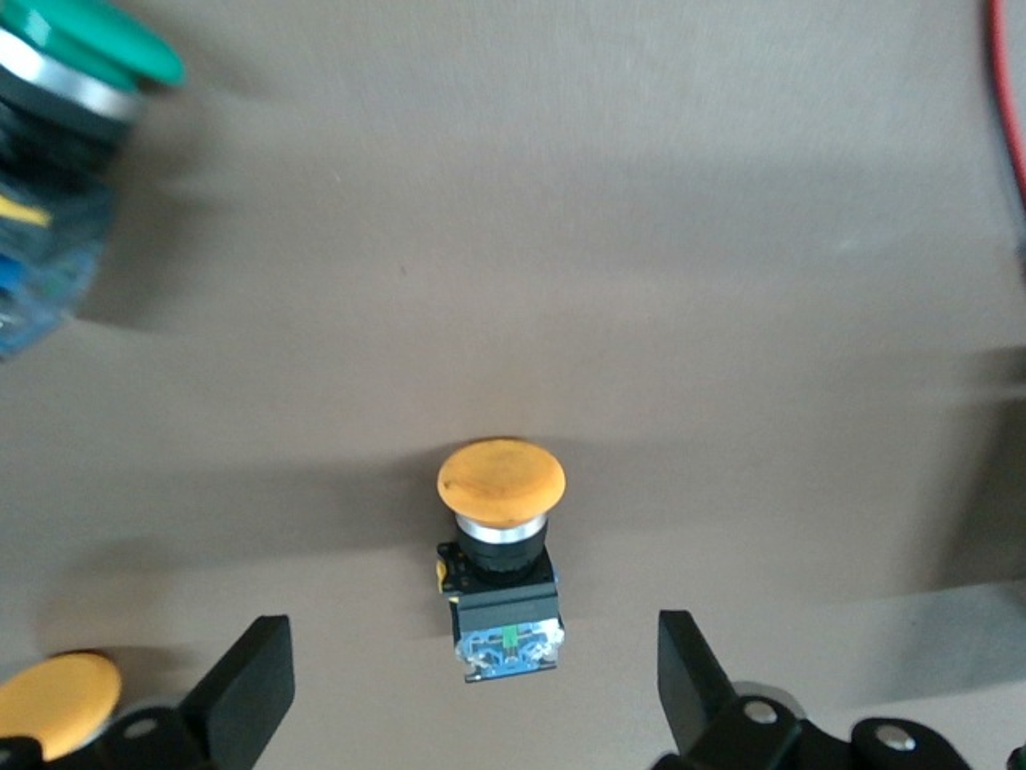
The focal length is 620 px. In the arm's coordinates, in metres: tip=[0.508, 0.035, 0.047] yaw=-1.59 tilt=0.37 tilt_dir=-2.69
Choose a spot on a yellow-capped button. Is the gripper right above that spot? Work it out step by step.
Yellow-capped button: at (499, 554)
Where the gripper would land: (466, 552)
Offset right in the image ≈ 0.010 m
Offset up in the image ≈ 0.000 m
Image right, in the arm's axes = (cos(yaw), sin(yaw)) = (cos(-1.59), sin(-1.59)) = (-0.019, -1.000)
Image up, in the arm's axes = (-sin(yaw), cos(yaw)) = (1.000, -0.019)
Move = offset right × image right + offset up × image up = 0.010 × (-0.019, -1.000) + 0.000 × (1.000, -0.019) = (0.000, -0.010) m
New position = tip + move = (0.508, 0.035) + (0.000, -0.010) = (0.508, 0.025) m
Distance to move = √(0.000² + (-0.010)²) = 0.010 m
Lined up (within 0.02 m)? 0.010 < 0.02, so yes
